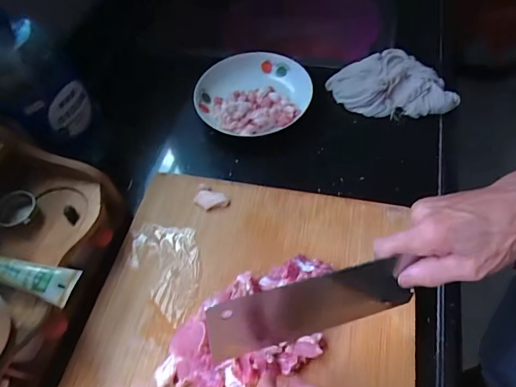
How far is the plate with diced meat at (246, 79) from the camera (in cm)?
57.8
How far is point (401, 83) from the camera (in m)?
0.553
